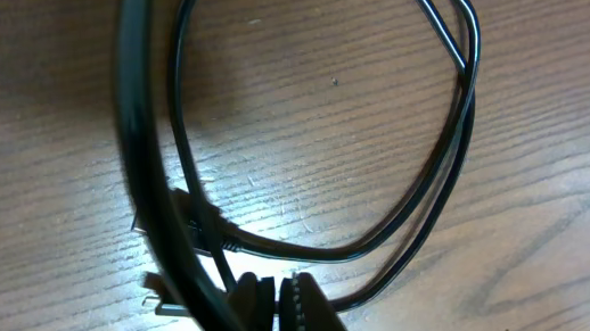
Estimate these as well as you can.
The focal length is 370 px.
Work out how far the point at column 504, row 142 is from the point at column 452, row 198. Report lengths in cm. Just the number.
3.7
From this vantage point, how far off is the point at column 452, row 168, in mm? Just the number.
179
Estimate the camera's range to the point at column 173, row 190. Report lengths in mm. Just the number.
139
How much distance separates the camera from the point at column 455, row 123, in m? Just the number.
0.170
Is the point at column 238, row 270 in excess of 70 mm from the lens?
Yes
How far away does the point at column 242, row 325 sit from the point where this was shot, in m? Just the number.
0.068
